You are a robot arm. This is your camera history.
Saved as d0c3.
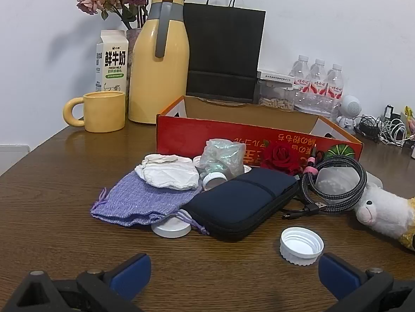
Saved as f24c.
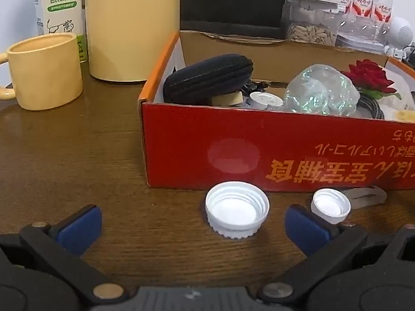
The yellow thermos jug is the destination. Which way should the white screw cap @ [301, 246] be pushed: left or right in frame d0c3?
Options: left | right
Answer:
left
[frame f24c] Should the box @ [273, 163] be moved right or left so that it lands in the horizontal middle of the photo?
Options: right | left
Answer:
left
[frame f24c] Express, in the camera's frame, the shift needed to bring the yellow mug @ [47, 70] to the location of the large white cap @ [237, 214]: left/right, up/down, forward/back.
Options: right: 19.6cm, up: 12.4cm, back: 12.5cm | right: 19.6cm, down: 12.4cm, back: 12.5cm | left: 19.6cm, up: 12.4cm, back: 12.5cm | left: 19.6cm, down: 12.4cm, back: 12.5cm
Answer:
right: 19.6cm, down: 12.4cm, back: 12.5cm
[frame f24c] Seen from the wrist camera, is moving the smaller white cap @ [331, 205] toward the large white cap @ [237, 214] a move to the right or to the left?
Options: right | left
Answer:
left
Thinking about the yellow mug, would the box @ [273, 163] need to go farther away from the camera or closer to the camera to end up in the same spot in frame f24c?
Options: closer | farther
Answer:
farther
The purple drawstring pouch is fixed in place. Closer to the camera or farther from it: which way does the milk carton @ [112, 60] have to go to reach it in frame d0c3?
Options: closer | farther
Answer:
closer
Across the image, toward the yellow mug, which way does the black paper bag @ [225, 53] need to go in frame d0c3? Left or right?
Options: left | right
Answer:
left
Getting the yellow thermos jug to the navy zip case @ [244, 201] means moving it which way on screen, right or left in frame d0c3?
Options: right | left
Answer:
right
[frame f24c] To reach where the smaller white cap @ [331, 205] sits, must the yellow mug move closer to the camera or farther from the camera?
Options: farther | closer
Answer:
closer
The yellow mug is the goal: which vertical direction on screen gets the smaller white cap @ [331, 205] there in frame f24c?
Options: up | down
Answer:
up
